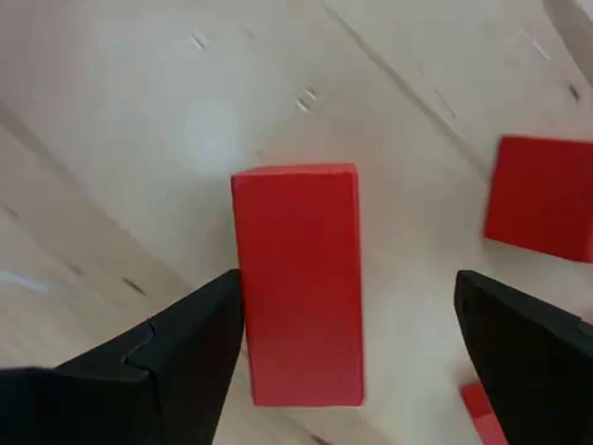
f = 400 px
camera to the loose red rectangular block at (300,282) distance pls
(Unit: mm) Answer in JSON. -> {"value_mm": 98}
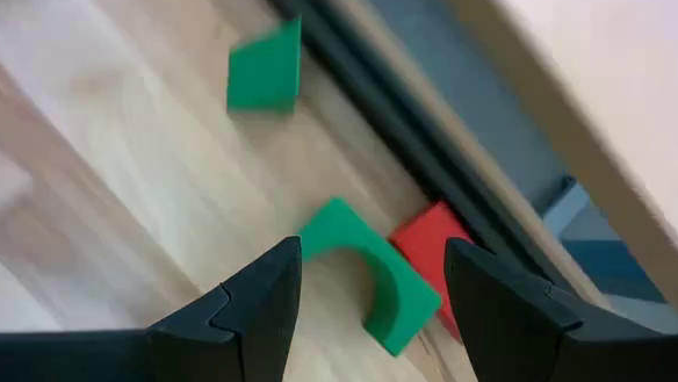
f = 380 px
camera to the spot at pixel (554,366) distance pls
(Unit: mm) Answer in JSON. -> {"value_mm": 58}
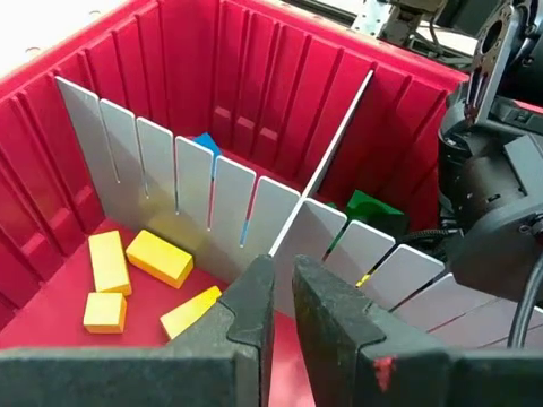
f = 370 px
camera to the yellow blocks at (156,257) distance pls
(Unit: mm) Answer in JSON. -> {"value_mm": 343}
